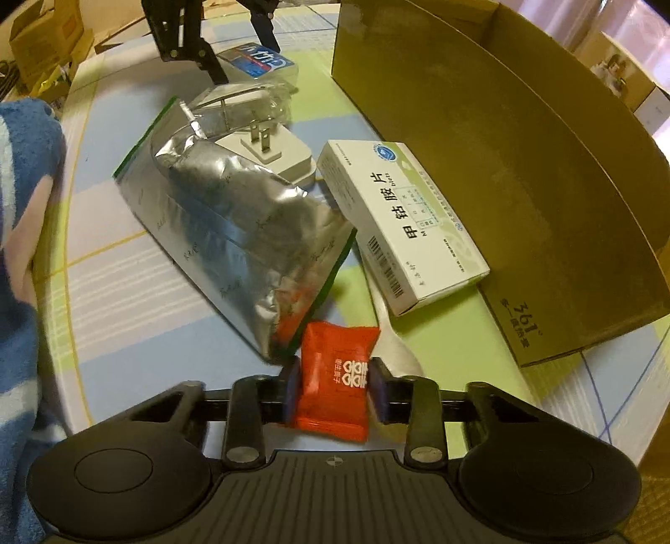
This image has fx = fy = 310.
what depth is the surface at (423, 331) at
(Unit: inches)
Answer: 7.4 in.
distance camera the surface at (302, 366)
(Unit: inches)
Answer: Depth: 5.2 in.
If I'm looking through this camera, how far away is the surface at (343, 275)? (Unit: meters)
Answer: The depth is 0.194 m.
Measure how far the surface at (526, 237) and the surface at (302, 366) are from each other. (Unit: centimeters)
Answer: My estimate is 13.7 cm.
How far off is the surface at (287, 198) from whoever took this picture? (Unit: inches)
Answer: Close to 5.4 in.
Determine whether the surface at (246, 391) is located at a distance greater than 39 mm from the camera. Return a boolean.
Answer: true
